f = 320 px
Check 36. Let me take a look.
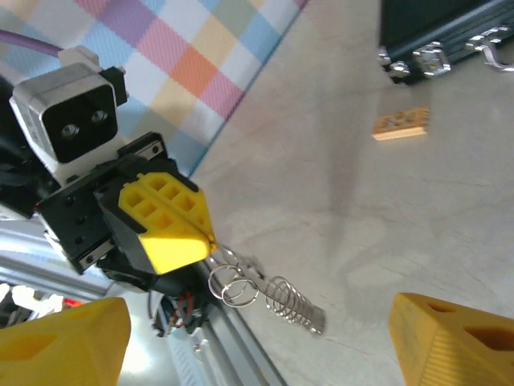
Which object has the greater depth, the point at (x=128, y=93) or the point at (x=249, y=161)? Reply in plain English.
The point at (x=128, y=93) sits farther back.
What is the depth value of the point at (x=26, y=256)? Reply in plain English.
About 710 millimeters.
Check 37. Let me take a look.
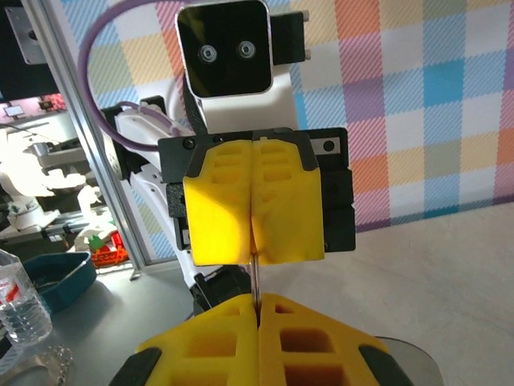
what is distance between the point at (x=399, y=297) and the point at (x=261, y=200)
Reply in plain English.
About 537 millimeters.
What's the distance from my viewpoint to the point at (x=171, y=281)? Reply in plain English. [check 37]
Looks like 727 millimeters.
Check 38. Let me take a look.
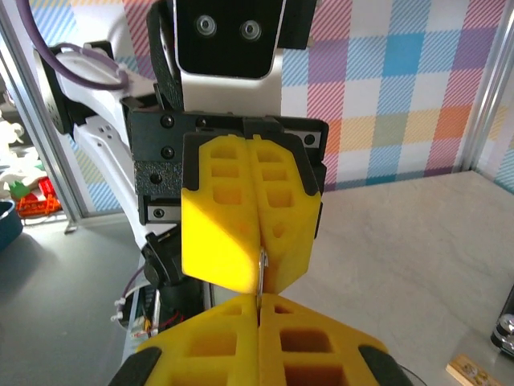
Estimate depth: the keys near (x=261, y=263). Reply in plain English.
Approximately 92 millimeters.
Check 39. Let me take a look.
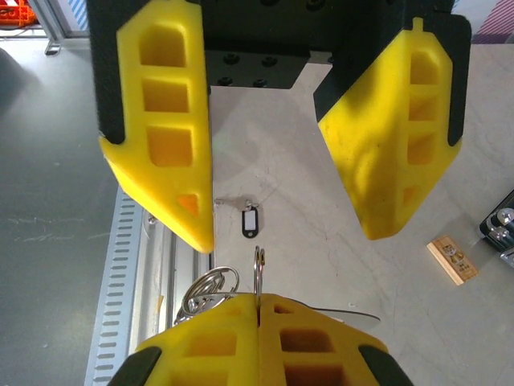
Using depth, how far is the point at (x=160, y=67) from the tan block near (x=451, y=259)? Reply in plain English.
Best guess: 442 millimeters.
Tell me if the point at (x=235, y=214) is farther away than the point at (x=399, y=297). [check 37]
no
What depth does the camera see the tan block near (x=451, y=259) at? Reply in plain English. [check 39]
Depth: 401 millimeters.
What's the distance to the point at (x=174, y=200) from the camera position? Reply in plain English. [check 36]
194 millimeters from the camera.
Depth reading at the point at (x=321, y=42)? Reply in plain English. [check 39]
Close to 124 millimeters.
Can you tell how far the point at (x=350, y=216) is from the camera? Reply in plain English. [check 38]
I'd estimate 691 millimeters.
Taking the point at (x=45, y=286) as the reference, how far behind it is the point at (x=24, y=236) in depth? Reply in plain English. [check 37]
Approximately 332 millimeters.
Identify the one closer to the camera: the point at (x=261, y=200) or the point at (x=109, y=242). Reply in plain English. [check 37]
The point at (x=261, y=200), by the look of it.
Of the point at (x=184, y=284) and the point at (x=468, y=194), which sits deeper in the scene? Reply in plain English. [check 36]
The point at (x=184, y=284) sits farther back.
